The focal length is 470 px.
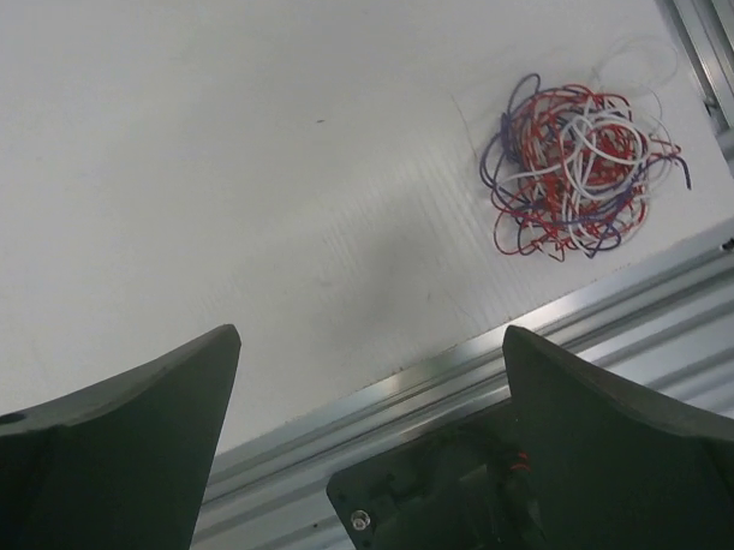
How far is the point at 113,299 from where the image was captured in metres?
0.344

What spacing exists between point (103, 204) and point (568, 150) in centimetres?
31.9

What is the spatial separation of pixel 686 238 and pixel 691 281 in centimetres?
2.9

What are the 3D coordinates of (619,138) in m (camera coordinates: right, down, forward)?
(0.158, -0.086, 0.292)

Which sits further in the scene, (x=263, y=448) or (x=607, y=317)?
(x=263, y=448)

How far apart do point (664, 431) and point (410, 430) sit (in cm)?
28.7

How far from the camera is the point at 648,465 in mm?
68

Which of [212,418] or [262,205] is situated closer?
[212,418]

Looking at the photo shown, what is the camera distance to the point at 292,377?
34.0 cm

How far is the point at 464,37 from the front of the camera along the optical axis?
11.65 inches

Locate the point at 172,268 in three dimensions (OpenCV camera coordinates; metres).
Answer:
(-0.139, -0.005, 0.336)

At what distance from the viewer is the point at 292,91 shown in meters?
0.310

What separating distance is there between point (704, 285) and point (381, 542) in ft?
0.860

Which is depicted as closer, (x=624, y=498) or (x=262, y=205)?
(x=624, y=498)

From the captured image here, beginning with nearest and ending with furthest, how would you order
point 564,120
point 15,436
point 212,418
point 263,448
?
point 15,436, point 212,418, point 564,120, point 263,448

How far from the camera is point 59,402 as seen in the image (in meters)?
0.084

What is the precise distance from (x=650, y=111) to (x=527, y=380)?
0.256 m

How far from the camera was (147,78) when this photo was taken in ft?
1.044

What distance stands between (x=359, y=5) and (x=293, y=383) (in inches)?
10.20

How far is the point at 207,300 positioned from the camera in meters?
0.337

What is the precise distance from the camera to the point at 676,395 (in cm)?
31.5

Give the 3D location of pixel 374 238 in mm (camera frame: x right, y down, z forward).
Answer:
(5, -25, 320)

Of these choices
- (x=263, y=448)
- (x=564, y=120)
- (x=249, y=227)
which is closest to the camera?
(x=564, y=120)
